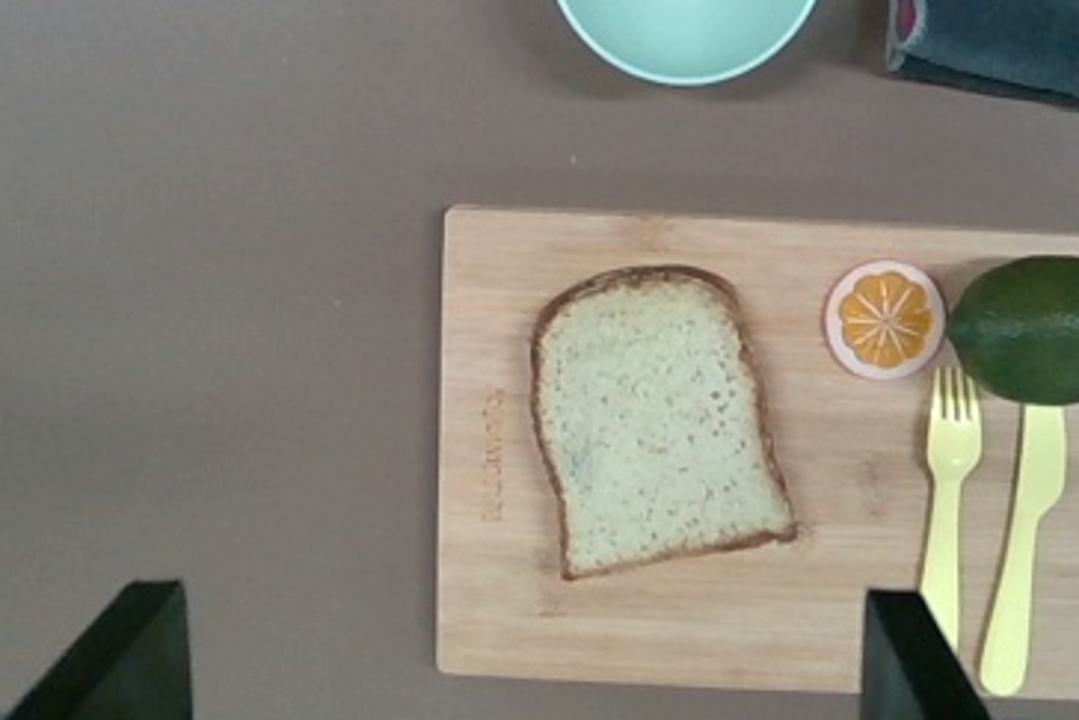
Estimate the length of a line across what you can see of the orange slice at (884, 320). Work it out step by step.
True span ≈ 5.6 cm
Edge pixels: (884, 262), (884, 377)
Apparent span = 377 − 262 = 115 px
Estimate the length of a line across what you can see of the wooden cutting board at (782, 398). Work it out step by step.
True span ≈ 23.6 cm
Edge pixels: (769, 689), (790, 224)
Apparent span = √((790 − 769)² + (689 − 224)²) = 465 px
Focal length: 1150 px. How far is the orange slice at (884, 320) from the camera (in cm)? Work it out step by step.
Distance = focal length × true span / apparent span = 1150 × 5.6 / 115 = 56.0 cm
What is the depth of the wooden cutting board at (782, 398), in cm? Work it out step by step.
Distance = focal length × true span / apparent span = 1150 × 23.6 / 465 = 58.4 cm
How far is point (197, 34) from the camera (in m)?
0.546
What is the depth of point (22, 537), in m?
0.584
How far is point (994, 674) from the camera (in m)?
0.566
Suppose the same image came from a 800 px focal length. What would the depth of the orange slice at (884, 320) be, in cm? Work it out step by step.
Distance = focal length × true span / apparent span = 800 × 5.6 / 115 = 39.0 cm
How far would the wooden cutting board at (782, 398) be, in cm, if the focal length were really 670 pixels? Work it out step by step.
Distance = focal length × true span / apparent span = 670 × 23.6 / 465 = 34.0 cm
